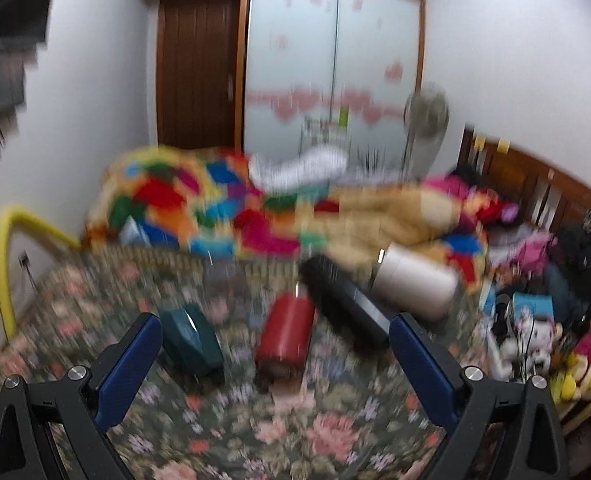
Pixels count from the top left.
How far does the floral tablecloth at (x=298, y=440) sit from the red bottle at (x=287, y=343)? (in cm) 11.9 centimeters.
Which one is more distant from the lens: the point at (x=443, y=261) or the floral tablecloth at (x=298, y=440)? The point at (x=443, y=261).
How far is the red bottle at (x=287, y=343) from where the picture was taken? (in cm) 30.1 centimeters.
